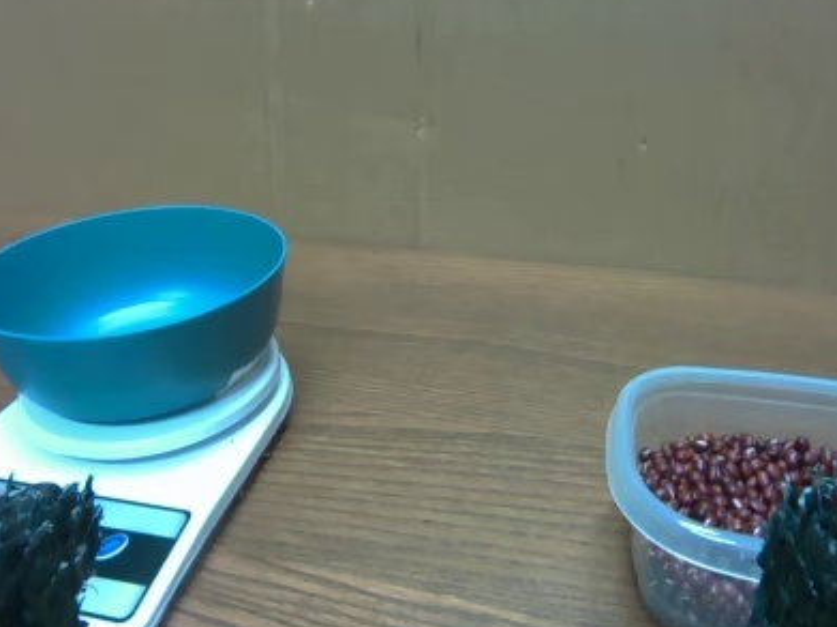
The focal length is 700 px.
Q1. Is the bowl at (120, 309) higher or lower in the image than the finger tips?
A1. In the image, the bowl at (120, 309) appears higher than the finger tips.

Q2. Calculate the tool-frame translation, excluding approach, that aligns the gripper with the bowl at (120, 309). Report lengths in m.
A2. To line the gripper up with the bowl at (120, 309) in its own frame, it should move 0.202 metres to the left and 0.137 metres down.

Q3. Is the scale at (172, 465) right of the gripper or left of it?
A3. Easy: left.

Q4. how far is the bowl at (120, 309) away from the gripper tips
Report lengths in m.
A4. 0.400 metres in a straight line.

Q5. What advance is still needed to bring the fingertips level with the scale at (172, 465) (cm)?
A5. 19.9 centimetres or so.

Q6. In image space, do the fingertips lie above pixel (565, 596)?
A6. Yes.

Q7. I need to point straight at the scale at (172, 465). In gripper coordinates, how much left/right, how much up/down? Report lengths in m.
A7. Move 0.132 metres to the left and 0.162 metres down.

